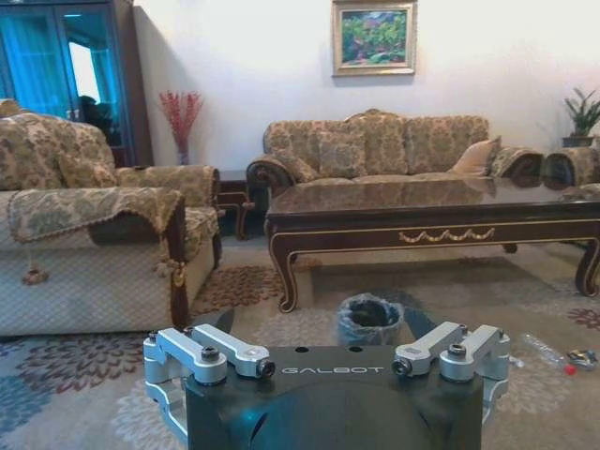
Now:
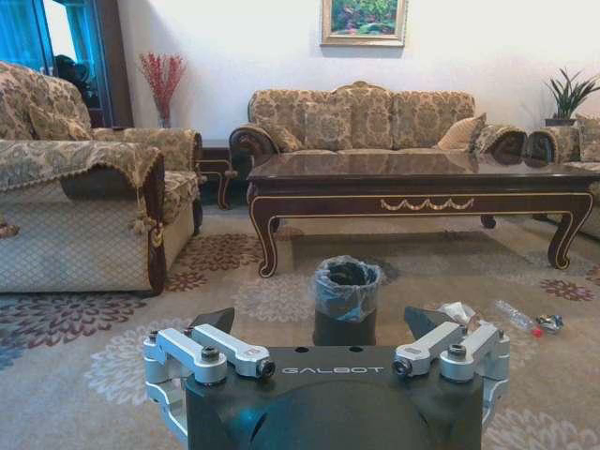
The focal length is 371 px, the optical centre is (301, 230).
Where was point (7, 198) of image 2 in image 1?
[37, 245]
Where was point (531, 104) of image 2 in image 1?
[547, 123]
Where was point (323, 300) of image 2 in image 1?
[346, 341]
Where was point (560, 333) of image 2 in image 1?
[595, 370]
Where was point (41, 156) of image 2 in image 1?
[70, 205]
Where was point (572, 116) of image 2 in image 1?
[590, 134]
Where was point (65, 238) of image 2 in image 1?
[91, 281]
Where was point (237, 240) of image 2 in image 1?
[257, 273]
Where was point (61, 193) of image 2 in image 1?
[88, 239]
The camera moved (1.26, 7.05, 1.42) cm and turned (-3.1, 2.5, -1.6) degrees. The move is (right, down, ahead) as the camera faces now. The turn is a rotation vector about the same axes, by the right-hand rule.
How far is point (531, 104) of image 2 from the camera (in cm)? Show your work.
In image 1: (547, 123)
Lens distortion: small
With the camera's turn undone = (547, 123) rotated by (3.1, -2.5, 1.6) degrees = (531, 111)
Disparity in y = 111 - 104 = 7 px, too small to triangulate
Depth by eye ≈ 369.0 cm
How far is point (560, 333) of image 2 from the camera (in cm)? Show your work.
In image 1: (595, 370)
Lens distortion: small
With the camera's turn undone = (595, 370) rotated by (3.1, -2.5, 1.6) degrees = (561, 351)
Disparity in y = 351 - 333 = 18 px
Pixels from centre = 351 - 230 = 121 px
Depth = (focal length · move down - pixels from centre · move ahead) / disparity = (371 · 7.05 - 121 · 1.42) / 18 = (2615.55 - 171.82) / 18 = 2443.73 / 18 = 135.8 cm
